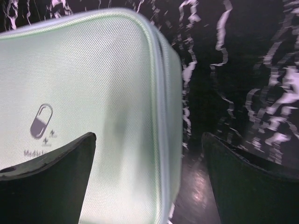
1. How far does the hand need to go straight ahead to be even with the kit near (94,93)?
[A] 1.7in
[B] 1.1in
[A] 1.7in
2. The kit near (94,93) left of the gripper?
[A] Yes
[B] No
[A] Yes
